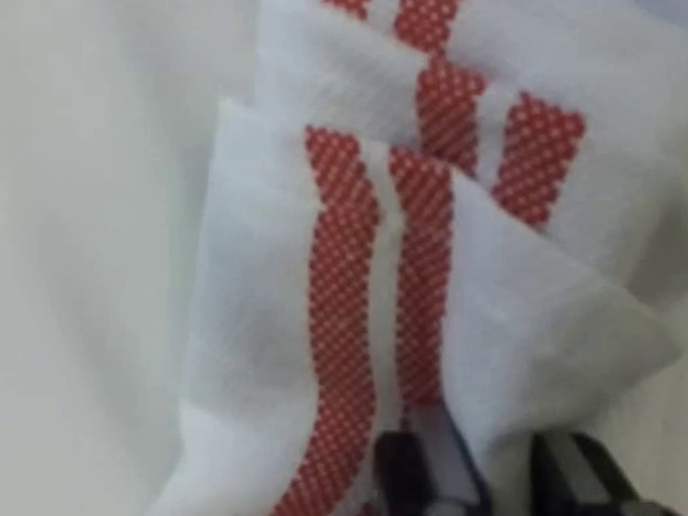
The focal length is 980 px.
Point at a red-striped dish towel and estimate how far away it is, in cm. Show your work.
Pixel: (491, 153)
Edge pixels: (204, 208), (601, 415)
Span in the image = √((601 - 204)² + (415 - 208)²) = 448 px
Physical span ≈ 7.2 cm
Distance = focal length · physical span / span in the image = 980 · 7.2 / 448 = 15.8 cm
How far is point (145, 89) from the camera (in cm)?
19.7
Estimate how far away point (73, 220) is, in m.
0.205
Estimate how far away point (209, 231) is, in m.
0.166
